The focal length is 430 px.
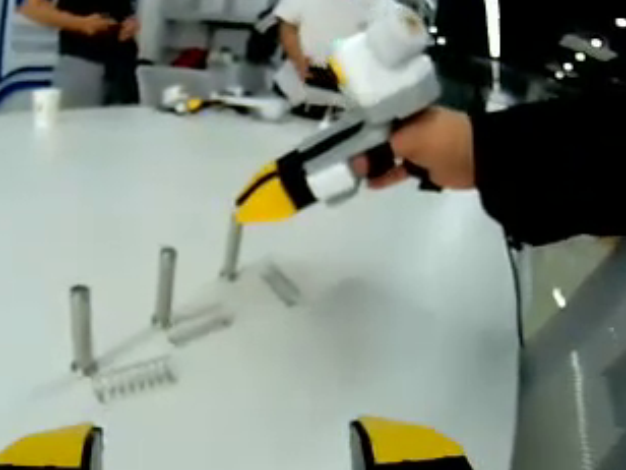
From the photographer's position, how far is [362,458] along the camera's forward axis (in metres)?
0.094

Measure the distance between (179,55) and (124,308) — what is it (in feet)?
9.694

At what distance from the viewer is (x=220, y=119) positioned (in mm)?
1289

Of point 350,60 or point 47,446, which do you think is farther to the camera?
point 350,60

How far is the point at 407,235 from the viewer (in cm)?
59.8

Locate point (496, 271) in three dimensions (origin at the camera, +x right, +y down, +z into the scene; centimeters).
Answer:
(24.6, 4.8, 53.3)

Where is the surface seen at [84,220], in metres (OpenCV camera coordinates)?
(-0.244, -0.015, 0.416)

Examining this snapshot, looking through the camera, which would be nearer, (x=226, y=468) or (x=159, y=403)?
(x=226, y=468)

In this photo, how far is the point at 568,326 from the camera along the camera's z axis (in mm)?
329

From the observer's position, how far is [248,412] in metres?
0.234

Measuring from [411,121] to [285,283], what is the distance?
169 millimetres

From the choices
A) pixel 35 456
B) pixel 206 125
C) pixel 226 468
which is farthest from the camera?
pixel 206 125

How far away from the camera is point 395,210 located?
702 mm

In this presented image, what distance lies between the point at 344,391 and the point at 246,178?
48.8 cm

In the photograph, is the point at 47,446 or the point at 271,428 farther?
the point at 271,428

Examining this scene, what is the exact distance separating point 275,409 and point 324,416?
0.030 m

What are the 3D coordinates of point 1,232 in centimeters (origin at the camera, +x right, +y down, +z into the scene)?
(-30.4, 0.0, 34.4)

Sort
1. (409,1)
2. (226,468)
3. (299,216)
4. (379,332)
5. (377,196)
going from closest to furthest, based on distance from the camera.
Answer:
1. (226,468)
2. (379,332)
3. (299,216)
4. (377,196)
5. (409,1)

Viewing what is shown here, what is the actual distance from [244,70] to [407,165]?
95.58 inches

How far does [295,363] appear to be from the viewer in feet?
0.945

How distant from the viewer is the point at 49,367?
216mm

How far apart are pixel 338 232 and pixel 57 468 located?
485 mm

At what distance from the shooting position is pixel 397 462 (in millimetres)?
89
